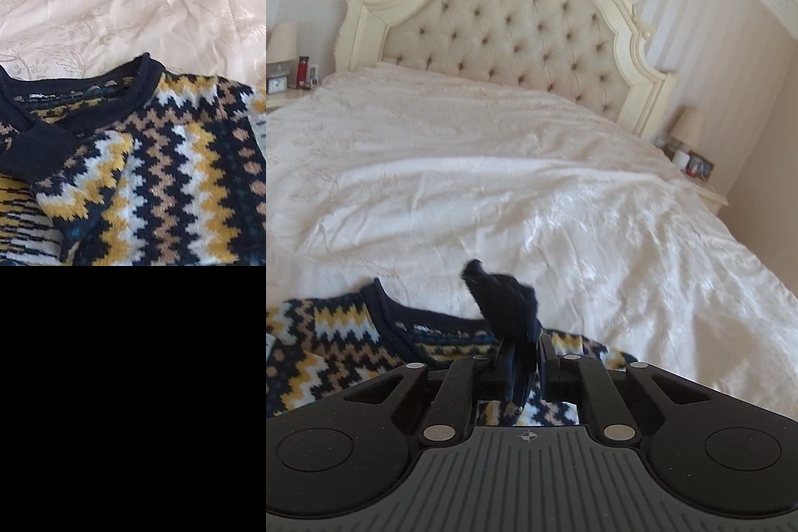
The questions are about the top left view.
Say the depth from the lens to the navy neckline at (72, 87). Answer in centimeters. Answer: roughly 32.9 cm
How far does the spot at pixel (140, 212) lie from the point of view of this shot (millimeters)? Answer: roughly 230 mm
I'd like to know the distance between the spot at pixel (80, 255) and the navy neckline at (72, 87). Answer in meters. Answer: roughly 0.179 m
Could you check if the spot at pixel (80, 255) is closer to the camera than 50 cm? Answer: yes
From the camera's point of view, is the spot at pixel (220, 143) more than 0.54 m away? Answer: no
